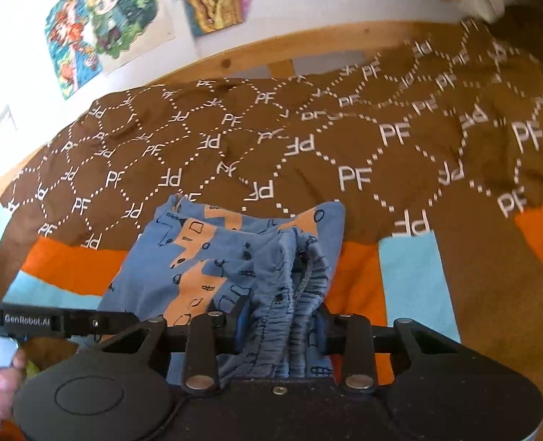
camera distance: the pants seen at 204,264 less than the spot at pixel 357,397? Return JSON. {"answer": false}
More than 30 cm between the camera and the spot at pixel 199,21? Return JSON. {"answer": true}
